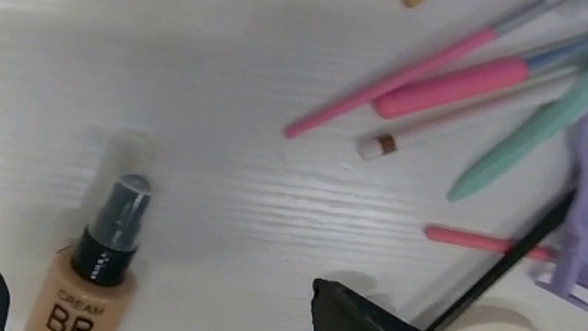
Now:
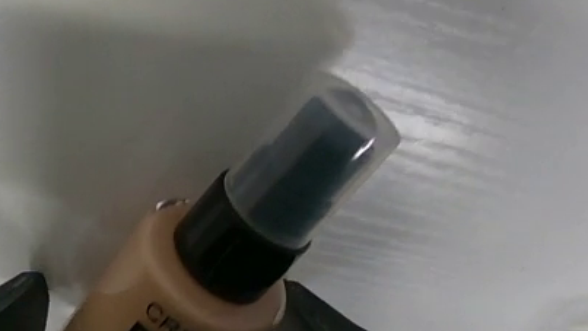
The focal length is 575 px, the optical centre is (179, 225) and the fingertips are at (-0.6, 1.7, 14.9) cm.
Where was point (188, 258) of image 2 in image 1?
[76, 266]
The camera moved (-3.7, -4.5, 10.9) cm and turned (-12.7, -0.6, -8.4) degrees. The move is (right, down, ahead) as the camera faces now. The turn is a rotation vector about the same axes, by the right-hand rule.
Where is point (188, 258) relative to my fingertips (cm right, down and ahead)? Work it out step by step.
In image 1: (76, 266)
Lens distortion: small
Without the rotation = (76, 266) rotated by (12.7, 0.6, 8.4) degrees = (86, 123)
Parallax in y = 123 − 258 = -135 px
Pixels from centre = 123 − 225 = -102 px
Depth = (focal length × move down − pixels from centre × move ahead) / parallax = (575 × (-4.5) − (-102) × 10.9) / (-135) = (-2587.5 − (-1111.8)) / (-135) = -1475.7 / (-135) = 10.9 cm
Right of the camera = (x − centre x) × depth / focal length = (188 − 179) × 10.9 / 575 = 0.2 cm
Down from the camera = (y − centre y) × depth / focal length = (258 − 225) × 10.9 / 575 = 0.6 cm
Offset = (right, down, depth) − fingertips = (0.2, 0.6, 10.9) − (-0.6, 1.7, 14.9) = (0.8, -1.1, -4.0) cm
Between the fingers? no
